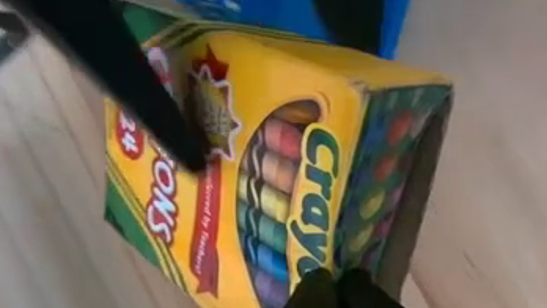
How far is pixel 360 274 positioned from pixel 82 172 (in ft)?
0.992

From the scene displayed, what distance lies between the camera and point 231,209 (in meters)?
0.120

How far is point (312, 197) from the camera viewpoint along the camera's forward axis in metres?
0.101

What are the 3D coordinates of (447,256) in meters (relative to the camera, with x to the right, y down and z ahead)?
(0.093, 0.055, 0.265)

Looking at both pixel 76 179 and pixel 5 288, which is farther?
pixel 5 288

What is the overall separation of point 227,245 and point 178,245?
0.86 inches

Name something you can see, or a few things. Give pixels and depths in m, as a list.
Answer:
- yellow-green crayon box (272, 157): 0.107 m

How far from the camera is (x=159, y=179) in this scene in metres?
0.140

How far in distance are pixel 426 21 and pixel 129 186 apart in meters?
0.184

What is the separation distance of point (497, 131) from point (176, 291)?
0.220 metres

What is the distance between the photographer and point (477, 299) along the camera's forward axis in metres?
0.259

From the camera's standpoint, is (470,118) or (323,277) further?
(470,118)

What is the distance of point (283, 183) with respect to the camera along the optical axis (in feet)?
0.347

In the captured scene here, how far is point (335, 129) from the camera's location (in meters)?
0.094

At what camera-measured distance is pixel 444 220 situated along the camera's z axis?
26.5 cm

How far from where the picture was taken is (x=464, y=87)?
0.260 metres

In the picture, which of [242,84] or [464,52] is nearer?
[242,84]

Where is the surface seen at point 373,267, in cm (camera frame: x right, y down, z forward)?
(2.2, 2.5, 11.0)
